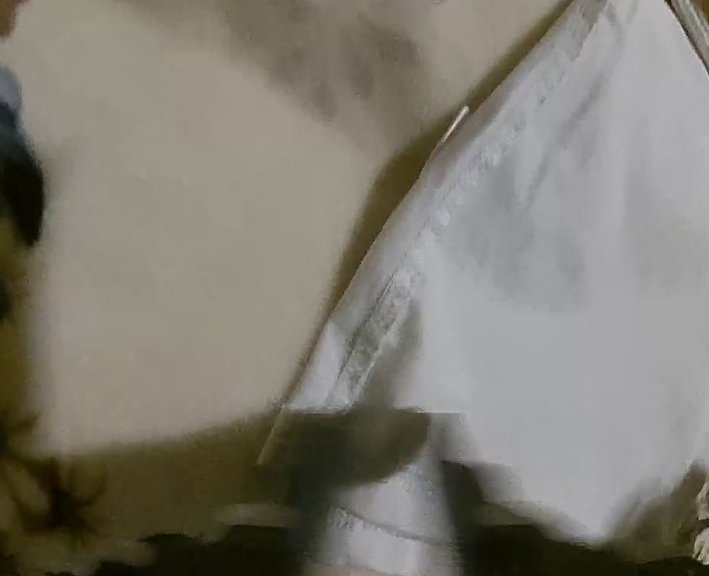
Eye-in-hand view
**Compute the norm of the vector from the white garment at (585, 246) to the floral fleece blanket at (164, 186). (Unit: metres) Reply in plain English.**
The 3D distance between the white garment at (585, 246) and the floral fleece blanket at (164, 186) comes to 0.120 m.

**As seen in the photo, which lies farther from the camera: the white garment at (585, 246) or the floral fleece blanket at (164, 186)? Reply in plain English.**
Ranking the white garment at (585, 246) and the floral fleece blanket at (164, 186) by depth, the farther comes out as the white garment.

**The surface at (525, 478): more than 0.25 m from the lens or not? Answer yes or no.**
No.

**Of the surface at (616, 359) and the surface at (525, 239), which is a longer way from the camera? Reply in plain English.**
Between the surface at (616, 359) and the surface at (525, 239), the greater distance from the camera belongs to the surface at (616, 359).

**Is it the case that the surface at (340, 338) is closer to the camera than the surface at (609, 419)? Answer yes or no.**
Yes.

